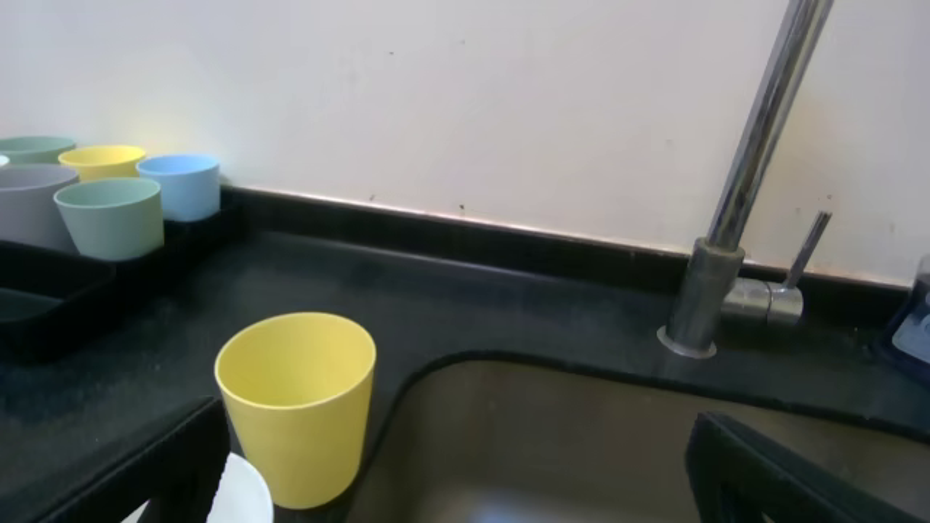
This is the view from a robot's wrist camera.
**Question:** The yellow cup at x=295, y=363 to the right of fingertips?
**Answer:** nope

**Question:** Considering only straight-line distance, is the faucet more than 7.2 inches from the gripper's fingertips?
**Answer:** yep

